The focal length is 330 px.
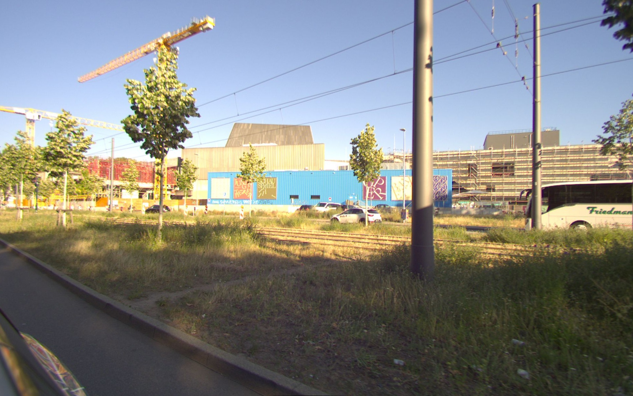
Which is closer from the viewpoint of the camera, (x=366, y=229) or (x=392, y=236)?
(x=392, y=236)

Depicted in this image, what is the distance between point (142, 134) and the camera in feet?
33.1

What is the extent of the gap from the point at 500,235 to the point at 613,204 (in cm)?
586

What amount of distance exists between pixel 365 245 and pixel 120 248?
295 inches

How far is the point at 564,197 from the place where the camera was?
1941cm

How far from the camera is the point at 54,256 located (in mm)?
8558

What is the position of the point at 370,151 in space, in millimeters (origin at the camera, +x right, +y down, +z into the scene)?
(3444, -2593, 19290)

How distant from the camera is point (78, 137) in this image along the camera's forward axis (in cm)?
1710

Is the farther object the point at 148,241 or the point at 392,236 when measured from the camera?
the point at 392,236

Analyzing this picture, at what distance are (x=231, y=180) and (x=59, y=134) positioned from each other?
52.7 meters

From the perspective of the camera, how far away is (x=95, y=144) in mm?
17622

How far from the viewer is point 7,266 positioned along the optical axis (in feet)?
25.4

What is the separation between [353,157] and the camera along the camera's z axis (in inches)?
767

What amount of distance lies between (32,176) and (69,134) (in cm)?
1094

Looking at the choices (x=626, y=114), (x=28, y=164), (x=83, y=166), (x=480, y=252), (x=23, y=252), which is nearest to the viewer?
(x=480, y=252)

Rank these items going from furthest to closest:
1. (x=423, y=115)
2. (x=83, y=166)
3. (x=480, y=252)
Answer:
(x=83, y=166)
(x=480, y=252)
(x=423, y=115)

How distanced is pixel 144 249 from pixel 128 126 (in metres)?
3.59

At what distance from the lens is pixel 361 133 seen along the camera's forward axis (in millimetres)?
19097

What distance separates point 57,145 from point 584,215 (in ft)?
92.5

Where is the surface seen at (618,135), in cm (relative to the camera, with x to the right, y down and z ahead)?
(1182, -229, 1265)

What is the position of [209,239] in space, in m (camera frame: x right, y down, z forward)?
(-3.21, 1.30, 10.29)

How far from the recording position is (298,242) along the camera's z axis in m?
12.2

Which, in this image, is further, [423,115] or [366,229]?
[366,229]
